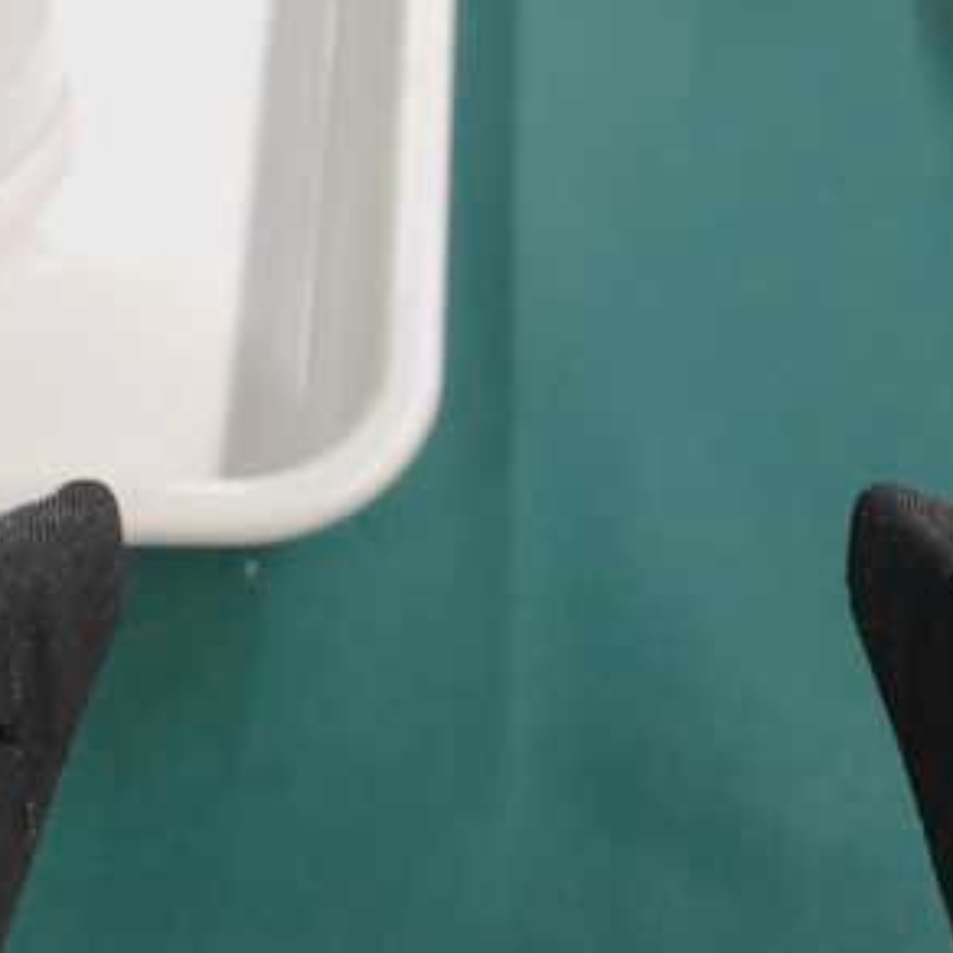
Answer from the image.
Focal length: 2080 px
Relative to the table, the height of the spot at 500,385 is zero centimetres.
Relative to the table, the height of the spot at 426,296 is four centimetres.
